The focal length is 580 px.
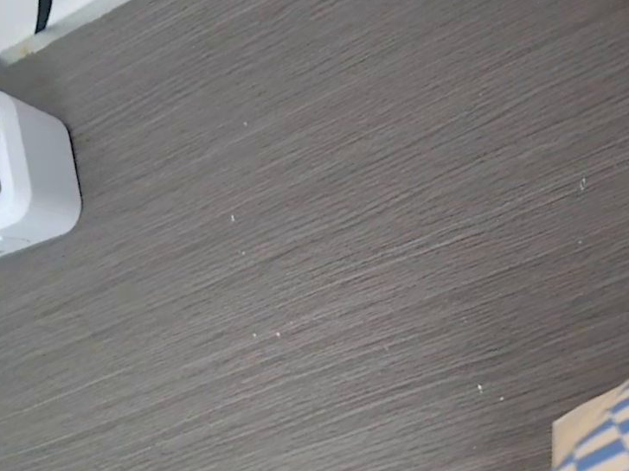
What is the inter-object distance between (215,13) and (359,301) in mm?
198

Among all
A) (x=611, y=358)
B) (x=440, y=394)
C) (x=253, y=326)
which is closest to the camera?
(x=611, y=358)

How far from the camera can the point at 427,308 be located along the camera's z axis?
1.008ft

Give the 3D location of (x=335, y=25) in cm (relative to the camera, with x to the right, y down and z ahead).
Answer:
(1.6, -11.3, 36.5)

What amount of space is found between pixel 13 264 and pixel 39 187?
73mm

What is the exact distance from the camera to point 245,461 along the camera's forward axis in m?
0.33

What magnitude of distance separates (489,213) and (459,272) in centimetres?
3.4

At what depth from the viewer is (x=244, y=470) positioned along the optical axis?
0.33 meters

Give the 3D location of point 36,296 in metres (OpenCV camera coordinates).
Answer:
(-0.176, 0.042, 0.415)

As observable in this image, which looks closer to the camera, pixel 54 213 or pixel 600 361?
pixel 600 361

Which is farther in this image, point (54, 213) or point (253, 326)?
point (54, 213)

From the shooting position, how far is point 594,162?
0.942 ft

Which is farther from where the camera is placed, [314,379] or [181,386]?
[181,386]

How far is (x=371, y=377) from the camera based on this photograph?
0.31 meters

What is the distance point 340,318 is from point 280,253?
0.05 meters

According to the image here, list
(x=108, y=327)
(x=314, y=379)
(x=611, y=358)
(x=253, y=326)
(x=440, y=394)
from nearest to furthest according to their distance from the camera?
(x=611, y=358) → (x=440, y=394) → (x=314, y=379) → (x=253, y=326) → (x=108, y=327)

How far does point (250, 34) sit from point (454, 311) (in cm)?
20.6

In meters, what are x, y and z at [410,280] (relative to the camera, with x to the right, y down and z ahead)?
(0.055, 0.024, 0.314)

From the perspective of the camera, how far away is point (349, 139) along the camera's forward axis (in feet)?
1.14

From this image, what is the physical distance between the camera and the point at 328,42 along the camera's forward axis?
36.4cm

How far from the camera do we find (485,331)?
0.29m

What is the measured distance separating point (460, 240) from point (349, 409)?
0.11m

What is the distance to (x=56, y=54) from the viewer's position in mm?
444
